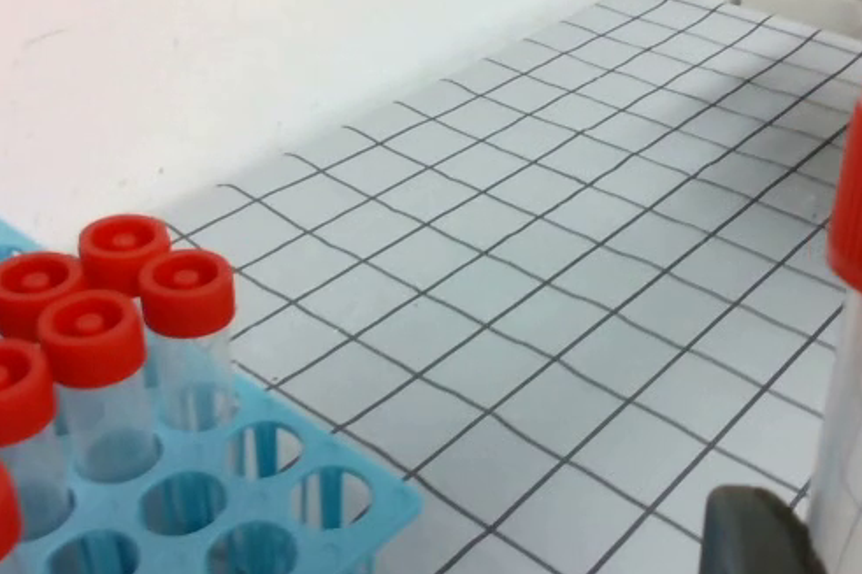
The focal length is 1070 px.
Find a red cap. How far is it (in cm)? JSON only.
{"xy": [186, 285], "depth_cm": 35.7}
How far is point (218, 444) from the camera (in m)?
0.372
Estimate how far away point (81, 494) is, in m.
0.347
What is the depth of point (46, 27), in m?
0.503
